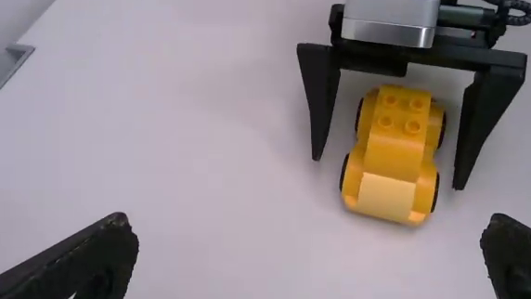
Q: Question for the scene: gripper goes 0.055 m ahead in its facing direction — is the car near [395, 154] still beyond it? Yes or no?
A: yes
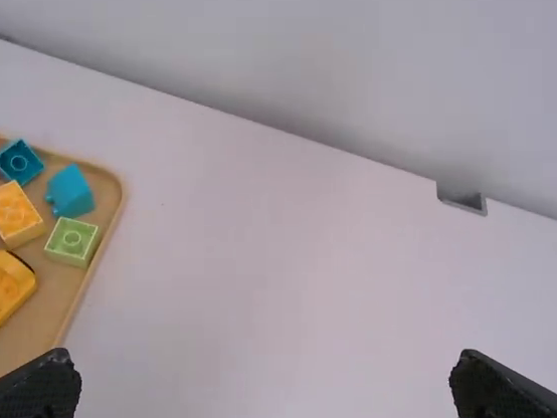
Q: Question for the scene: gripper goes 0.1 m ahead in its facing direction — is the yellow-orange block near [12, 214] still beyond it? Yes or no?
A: yes
